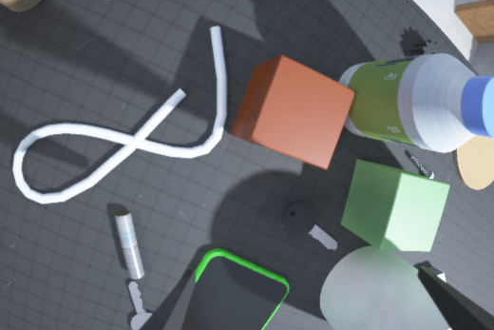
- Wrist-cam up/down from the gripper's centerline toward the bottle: up
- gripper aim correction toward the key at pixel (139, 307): left: 11.3 cm, down: 5.7 cm
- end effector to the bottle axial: 2.0 cm
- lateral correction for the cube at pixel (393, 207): right
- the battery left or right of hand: left
